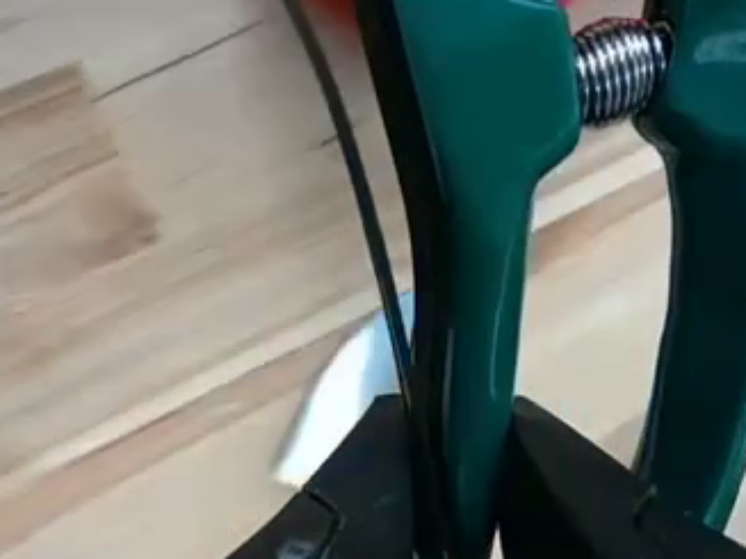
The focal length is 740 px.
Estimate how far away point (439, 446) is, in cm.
8.9
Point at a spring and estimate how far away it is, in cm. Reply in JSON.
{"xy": [619, 42], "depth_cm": 8.4}
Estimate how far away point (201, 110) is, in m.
0.168
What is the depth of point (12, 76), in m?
0.148
